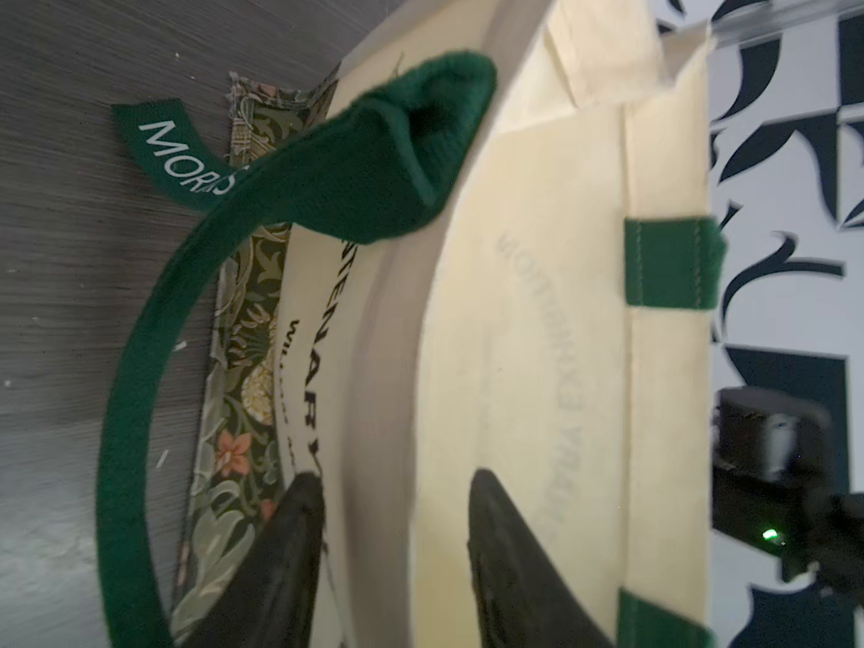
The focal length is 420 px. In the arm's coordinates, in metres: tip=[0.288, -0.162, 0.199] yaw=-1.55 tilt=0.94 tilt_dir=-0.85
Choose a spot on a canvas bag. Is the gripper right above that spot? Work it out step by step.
Canvas bag: pixel (470, 350)
Going straight down, the gripper lands at: (131, 387)
Error right in the image ≈ 0.117 m
Error up in the image ≈ 0.019 m
Image right, in the arm's axes = (cos(yaw), sin(yaw)) = (cos(-1.55), sin(-1.55)) = (0.021, -1.000)
Image up, in the arm's axes = (-sin(yaw), cos(yaw)) = (1.000, 0.021)
Move = error right × image right + error up × image up = 0.117 × (0.021, -1.000) + 0.019 × (1.000, 0.021) = (0.021, -0.117) m
Goal = tip + move = (0.288, -0.162) + (0.021, -0.117) = (0.309, -0.279) m
Length of the move = √(0.021² + (-0.117)²) = 0.119 m
Lined up (within 0.02 m)? 0.119 ≥ 0.02, so no
